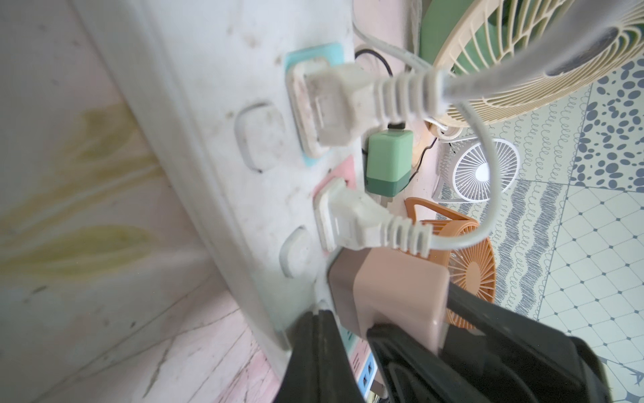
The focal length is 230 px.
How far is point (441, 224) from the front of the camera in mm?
269

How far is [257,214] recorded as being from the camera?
0.064 meters

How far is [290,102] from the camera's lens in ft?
0.214

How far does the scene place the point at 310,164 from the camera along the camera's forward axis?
0.076 meters

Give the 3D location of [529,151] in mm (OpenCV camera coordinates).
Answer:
(498, -100, 533)

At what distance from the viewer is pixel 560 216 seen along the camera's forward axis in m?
0.499

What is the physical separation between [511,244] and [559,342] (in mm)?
561

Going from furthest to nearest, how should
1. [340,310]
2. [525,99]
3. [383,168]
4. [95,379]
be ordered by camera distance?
[525,99], [383,168], [340,310], [95,379]

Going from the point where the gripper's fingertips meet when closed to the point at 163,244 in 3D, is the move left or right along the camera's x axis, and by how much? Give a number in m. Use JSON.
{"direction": "left", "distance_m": 0.049}

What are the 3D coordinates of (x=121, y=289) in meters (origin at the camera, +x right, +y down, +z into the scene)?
(-0.057, 0.025, 0.065)

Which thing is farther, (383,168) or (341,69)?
(383,168)

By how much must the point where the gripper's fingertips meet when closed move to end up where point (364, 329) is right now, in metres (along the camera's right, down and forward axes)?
(0.019, 0.003, 0.002)

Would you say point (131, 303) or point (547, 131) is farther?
point (547, 131)

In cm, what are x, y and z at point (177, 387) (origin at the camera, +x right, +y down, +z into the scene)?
(-5.2, 6.6, 8.3)

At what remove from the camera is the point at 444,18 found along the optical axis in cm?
17.9

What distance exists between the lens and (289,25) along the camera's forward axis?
0.060 m

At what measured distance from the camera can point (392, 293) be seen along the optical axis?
8.1 centimetres

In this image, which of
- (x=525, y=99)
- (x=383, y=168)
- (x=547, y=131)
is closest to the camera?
(x=383, y=168)

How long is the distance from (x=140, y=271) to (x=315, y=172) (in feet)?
0.200

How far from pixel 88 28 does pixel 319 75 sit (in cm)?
5.3

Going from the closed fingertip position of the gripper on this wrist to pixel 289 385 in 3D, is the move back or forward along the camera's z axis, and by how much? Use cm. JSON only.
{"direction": "back", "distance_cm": 3.5}

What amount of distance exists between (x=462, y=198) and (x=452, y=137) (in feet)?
0.630

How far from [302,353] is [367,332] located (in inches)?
1.33

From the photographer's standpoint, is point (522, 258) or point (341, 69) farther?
point (522, 258)

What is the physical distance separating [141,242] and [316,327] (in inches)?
2.48

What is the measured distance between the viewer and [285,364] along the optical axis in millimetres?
92

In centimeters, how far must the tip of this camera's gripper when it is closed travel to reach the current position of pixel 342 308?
1.2
